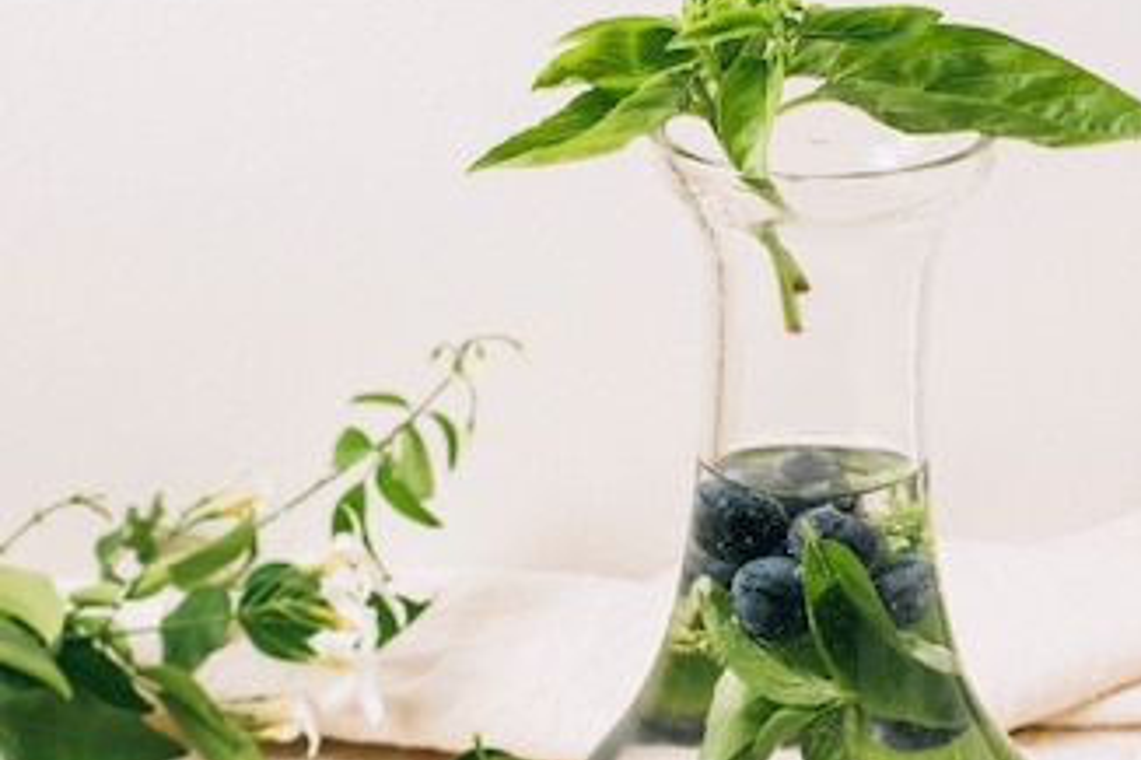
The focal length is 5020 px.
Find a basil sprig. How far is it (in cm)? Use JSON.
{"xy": [799, 47], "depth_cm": 82.6}
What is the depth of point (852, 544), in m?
0.841
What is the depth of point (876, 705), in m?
0.846
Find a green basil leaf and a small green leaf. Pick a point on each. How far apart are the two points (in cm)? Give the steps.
Green basil leaf: pixel (988, 89), depth: about 82.8 cm
Small green leaf: pixel (589, 124), depth: about 83.3 cm
Offset in the image plane: about 6.6 cm
Depth offset = 83.3 - 82.8 = 0.5 cm
Total distance = sqrt(offset in the image plane^2 + depth offset^2) = sqrt(6.6^2 + 0.5^2) = 6.6 cm
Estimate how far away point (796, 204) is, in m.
0.836
